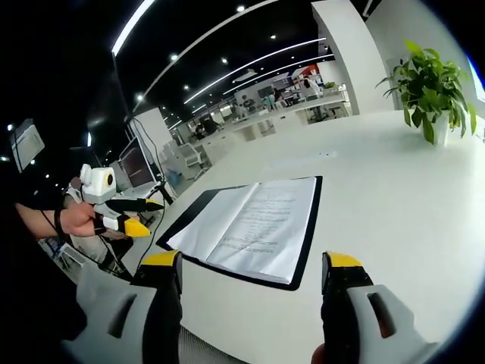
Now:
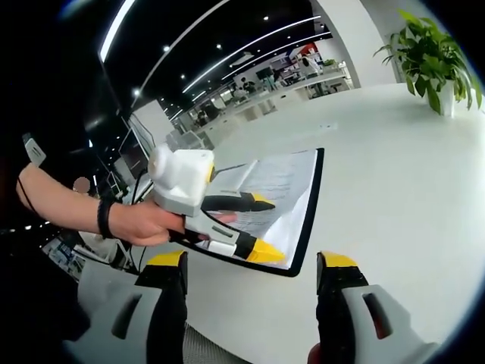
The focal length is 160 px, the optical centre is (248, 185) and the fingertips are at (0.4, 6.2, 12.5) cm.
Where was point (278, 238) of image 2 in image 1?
[279, 257]
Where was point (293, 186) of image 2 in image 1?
[293, 210]
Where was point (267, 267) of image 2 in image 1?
[268, 281]
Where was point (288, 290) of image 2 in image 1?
[288, 301]
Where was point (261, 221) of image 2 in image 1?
[263, 241]
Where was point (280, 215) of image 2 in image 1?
[281, 236]
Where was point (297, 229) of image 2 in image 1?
[297, 249]
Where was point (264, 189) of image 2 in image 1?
[266, 211]
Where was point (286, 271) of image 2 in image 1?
[286, 286]
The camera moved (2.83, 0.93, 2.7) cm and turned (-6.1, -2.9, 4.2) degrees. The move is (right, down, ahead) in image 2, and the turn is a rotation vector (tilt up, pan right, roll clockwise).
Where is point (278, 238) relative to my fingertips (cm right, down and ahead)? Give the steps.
In image 1: (279, 257)
Lens distortion: too large to triangulate
Depth ~ 22.1 cm
Right of the camera ~ 4.3 cm
Down from the camera ~ 7.7 cm
From the fingertips = (right, down, depth) - fingertips = (4.3, 7.7, 22.1) - (0.4, 6.2, 12.5) = (3.9, 1.5, 9.6) cm
Between the fingers? no
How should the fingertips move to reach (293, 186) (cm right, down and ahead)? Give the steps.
In image 1: (293, 210)
Lens distortion: small
Without the rotation = (293, 210) rotated by (6.1, 2.9, -4.2) degrees = (302, 189)
Parallax in x = 302 - 293 = 9 px, too small to triangulate
Depth ~ 30.8 cm
Right of the camera ~ 8.9 cm
Down from the camera ~ 0.1 cm
From the fingertips = (right, down, depth) - fingertips = (8.9, 0.1, 30.8) - (0.4, 6.2, 12.5) = (8.5, -6.1, 18.3) cm
Between the fingers? no
